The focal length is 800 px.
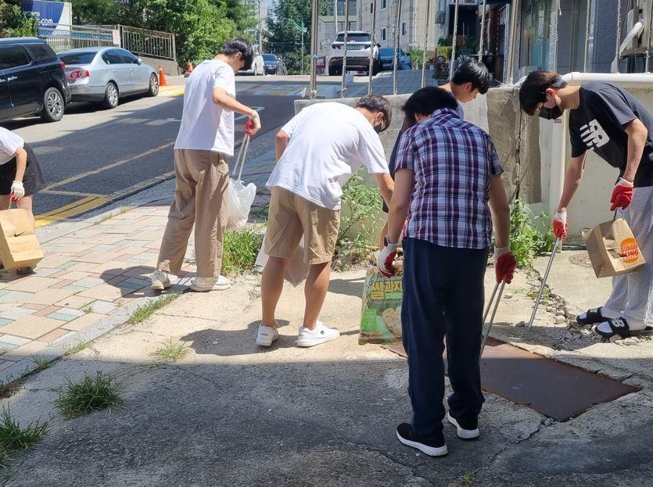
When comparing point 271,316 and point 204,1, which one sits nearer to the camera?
point 271,316

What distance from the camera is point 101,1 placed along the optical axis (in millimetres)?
32040

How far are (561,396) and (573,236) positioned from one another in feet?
10.3

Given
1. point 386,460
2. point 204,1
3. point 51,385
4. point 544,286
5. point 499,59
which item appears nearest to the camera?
point 386,460

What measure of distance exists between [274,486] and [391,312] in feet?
5.94

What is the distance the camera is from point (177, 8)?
32.3m

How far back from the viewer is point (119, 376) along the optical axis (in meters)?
4.62

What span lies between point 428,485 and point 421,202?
4.01 feet

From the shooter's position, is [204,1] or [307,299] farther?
[204,1]

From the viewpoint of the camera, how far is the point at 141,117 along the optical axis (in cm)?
1748

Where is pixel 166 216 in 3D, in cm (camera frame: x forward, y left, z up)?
(878, 177, 29)

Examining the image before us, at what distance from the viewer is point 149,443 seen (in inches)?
149

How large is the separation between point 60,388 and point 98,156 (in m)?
8.71

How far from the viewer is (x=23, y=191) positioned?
633 cm

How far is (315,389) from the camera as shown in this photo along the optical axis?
439cm

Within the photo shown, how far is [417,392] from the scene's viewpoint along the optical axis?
3687 millimetres

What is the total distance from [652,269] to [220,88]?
10.4 feet

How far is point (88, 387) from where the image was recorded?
4184 mm

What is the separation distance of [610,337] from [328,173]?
2058 millimetres

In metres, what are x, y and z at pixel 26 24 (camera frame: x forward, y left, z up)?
(25.55, 9.82, 7.16)

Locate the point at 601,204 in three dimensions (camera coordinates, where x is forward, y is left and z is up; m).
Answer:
(6.93, -2.35, 0.34)

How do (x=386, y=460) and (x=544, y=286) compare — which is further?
(x=544, y=286)

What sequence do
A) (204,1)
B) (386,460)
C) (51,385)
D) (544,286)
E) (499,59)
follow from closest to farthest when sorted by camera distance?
(386,460) < (51,385) < (544,286) < (499,59) < (204,1)
